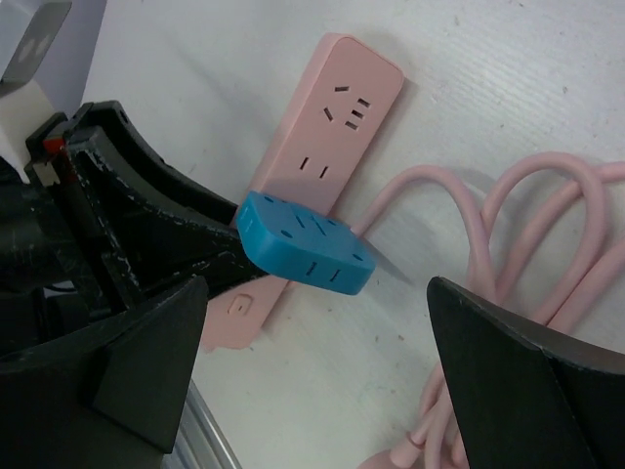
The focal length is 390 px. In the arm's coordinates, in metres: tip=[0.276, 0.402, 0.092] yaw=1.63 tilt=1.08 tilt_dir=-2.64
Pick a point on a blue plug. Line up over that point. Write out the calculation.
Blue plug: at (303, 246)
Going straight down, the gripper lands at: (375, 281)
Gap right in the picture ≈ -0.014 m
Gap up in the picture ≈ 0.017 m
Picture right, in the arm's axes = (cos(yaw), sin(yaw)) = (cos(1.63), sin(1.63)) = (-0.059, 0.998)
Picture up, in the arm's axes = (-sin(yaw), cos(yaw)) = (-0.998, -0.059)
Move = gap right * picture right + gap up * picture up = -0.014 * (-0.059, 0.998) + 0.017 * (-0.998, -0.059) = (-0.016, -0.015) m
Target = tip + move = (0.276, 0.402) + (-0.016, -0.015) = (0.260, 0.387) m
Length of the move = sqrt((-0.016)^2 + (-0.015)^2) = 0.022 m
Lined up before moving (within 0.02 m)? 0.022 >= 0.02, so no
